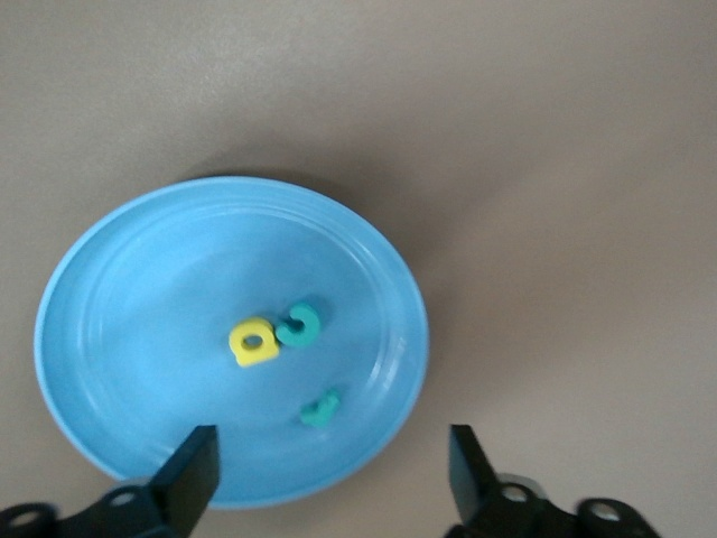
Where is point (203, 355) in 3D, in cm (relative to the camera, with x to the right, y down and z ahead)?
(-8.8, 4.6, 24.1)

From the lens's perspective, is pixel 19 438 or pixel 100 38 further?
pixel 19 438

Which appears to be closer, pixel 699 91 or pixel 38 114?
pixel 38 114

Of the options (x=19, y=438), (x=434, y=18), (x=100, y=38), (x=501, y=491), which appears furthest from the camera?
(x=19, y=438)

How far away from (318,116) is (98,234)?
0.118m

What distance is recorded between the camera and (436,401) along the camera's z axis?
292 mm

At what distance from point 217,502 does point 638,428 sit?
314 millimetres

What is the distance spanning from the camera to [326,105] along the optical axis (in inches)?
8.53

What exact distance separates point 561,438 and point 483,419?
2.86 inches

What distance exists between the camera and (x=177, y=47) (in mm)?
196

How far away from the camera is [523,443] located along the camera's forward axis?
0.320m

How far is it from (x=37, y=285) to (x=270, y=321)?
11.7 centimetres

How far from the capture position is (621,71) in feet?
0.792

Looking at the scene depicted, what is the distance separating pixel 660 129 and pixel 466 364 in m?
0.186

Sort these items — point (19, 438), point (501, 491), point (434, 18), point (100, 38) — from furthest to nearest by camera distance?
1. point (19, 438)
2. point (434, 18)
3. point (100, 38)
4. point (501, 491)

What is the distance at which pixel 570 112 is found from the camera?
0.800 feet

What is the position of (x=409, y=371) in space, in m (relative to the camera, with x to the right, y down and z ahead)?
(0.028, 0.057, 0.254)

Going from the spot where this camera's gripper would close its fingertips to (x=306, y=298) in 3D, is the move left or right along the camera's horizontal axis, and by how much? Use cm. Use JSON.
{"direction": "left", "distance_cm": 2.0}

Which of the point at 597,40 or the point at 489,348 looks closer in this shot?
the point at 597,40

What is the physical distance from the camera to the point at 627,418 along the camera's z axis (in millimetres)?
334

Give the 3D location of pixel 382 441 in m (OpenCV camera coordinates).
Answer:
(0.012, 0.100, 0.259)

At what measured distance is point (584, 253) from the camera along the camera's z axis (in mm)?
277

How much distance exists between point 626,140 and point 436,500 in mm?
276

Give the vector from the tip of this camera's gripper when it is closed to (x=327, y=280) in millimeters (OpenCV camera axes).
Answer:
(-9, -58, 75)

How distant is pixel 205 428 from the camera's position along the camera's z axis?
0.481ft

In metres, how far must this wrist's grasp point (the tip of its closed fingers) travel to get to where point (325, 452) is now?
0.116

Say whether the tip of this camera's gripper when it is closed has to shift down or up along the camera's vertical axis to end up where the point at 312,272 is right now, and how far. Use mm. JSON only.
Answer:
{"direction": "up", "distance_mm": 63}
